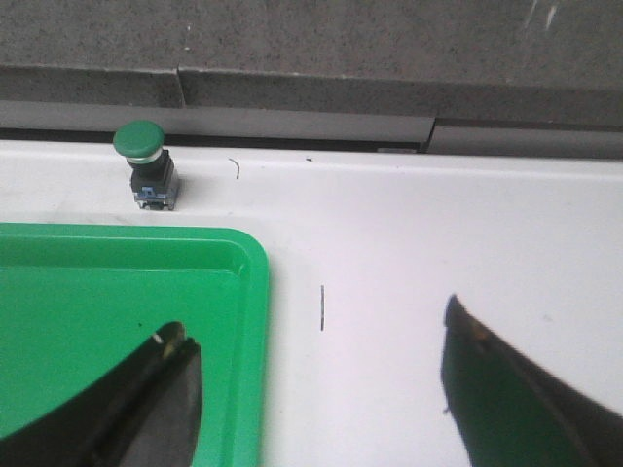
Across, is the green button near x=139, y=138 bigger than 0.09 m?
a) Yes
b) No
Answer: b) No
